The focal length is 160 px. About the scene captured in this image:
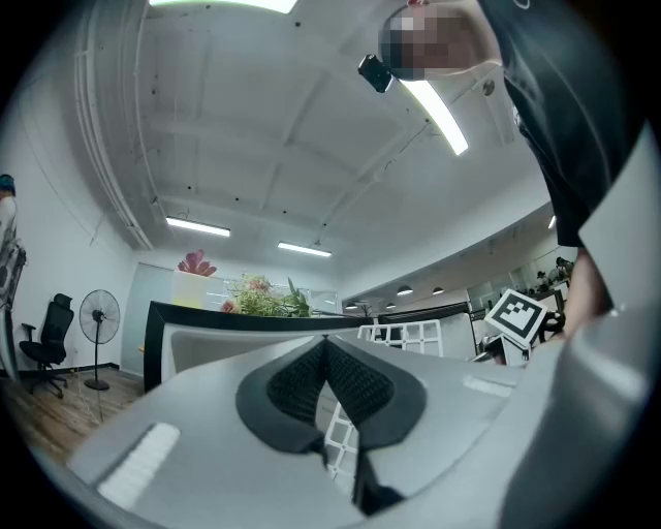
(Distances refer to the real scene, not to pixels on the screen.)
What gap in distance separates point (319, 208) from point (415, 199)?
2.332m

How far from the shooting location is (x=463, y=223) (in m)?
2.760

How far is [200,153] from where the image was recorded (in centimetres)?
195.0

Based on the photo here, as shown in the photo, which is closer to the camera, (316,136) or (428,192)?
(316,136)

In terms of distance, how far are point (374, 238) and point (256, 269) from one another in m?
3.654

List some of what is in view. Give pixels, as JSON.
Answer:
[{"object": "shelf", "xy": [409, 333]}]

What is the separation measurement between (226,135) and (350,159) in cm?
218.8

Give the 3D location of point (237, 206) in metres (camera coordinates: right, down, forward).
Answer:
(-2.124, -1.298, 3.146)

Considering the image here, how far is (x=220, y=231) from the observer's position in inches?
100.57

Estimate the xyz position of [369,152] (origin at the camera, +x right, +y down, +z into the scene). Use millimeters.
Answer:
(706, -1989, 2421)

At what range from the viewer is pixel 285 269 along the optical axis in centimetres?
471.3

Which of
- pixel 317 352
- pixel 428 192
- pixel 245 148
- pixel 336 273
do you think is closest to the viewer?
pixel 317 352

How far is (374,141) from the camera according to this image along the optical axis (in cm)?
221.8

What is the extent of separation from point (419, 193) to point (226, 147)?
4002 mm

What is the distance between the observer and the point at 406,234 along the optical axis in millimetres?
3902

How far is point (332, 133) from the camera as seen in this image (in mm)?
2111

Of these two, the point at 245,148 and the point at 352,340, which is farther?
the point at 245,148

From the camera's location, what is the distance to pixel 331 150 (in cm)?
237.8
